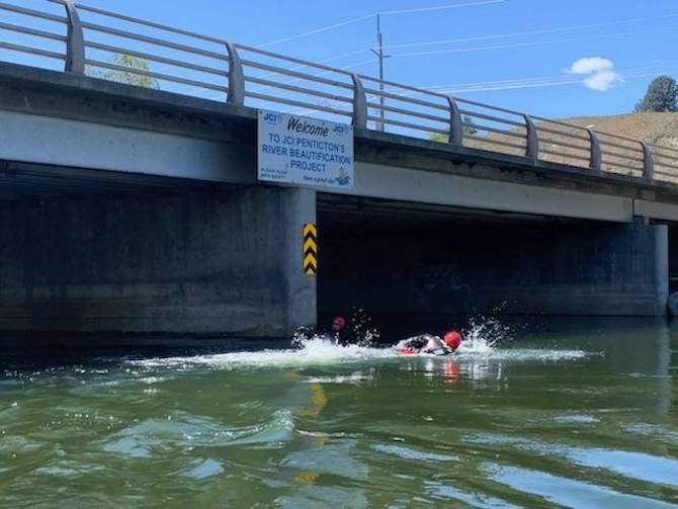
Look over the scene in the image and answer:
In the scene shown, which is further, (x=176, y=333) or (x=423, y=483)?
(x=176, y=333)

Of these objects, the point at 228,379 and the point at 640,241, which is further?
the point at 640,241

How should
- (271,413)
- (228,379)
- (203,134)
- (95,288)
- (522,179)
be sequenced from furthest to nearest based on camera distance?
1. (522,179)
2. (95,288)
3. (203,134)
4. (228,379)
5. (271,413)

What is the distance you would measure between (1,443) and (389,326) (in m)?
18.3

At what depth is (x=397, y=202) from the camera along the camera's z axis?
20.6m

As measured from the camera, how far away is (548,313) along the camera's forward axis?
29062 mm

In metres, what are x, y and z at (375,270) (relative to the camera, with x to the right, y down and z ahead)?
(1.54, 0.68, 33.84)

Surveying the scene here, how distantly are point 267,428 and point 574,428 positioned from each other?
2.89 metres

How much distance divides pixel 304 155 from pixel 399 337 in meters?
6.00

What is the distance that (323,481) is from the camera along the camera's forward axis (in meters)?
5.68

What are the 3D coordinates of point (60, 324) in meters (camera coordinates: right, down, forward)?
(-7.17, 1.80, 20.86)

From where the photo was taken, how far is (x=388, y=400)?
9.55m

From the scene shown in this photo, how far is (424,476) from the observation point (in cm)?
580

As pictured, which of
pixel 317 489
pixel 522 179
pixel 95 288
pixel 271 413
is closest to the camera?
pixel 317 489

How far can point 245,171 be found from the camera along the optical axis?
53.7ft

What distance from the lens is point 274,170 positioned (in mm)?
15859

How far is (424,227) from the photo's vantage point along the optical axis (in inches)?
1219

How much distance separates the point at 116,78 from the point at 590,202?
27336 millimetres

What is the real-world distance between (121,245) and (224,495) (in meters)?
14.9

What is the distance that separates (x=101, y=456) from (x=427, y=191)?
48.8 feet

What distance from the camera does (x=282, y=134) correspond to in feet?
52.3

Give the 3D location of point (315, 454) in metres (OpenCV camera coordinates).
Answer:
(-0.19, 1.61, 6.51)
